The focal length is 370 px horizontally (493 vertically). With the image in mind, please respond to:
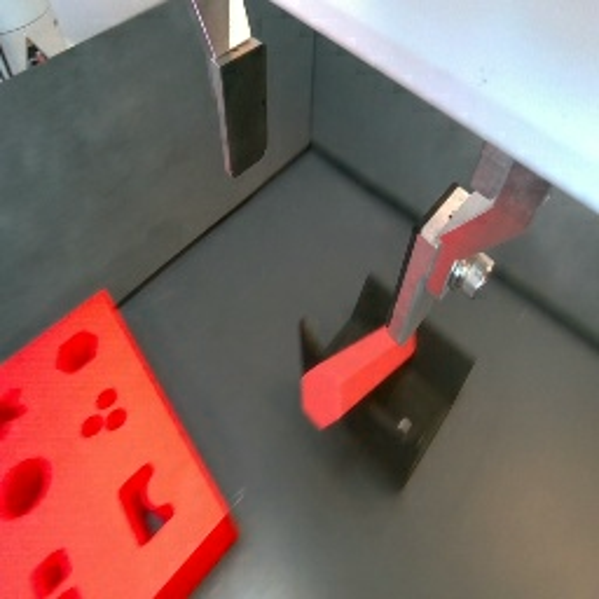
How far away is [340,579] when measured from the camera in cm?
28.5

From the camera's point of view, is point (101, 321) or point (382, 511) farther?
point (101, 321)

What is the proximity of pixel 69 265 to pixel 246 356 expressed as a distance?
21.4 cm

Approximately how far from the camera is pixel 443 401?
1.126 feet

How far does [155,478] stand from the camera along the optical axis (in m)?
0.283

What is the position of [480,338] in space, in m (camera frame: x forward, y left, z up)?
(0.382, -0.197, -0.028)

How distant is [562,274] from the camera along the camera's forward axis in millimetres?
379

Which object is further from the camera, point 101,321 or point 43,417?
point 101,321

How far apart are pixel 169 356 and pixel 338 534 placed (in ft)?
0.720

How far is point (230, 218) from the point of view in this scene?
19.54 inches

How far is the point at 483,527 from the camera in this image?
0.296m

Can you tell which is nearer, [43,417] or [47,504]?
[47,504]

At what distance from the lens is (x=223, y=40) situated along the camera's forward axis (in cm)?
13.4

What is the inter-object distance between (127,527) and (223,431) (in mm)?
106

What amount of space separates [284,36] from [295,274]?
280 millimetres

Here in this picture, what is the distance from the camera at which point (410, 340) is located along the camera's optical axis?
0.348 m

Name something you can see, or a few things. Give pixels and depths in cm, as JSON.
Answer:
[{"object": "fixture", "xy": [398, 403], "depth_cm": 34.5}, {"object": "bar", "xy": [363, 375], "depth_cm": 26.5}, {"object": "red board", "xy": [83, 469], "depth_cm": 29.0}]

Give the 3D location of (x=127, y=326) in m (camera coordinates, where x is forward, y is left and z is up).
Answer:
(0.420, 0.190, -0.021)
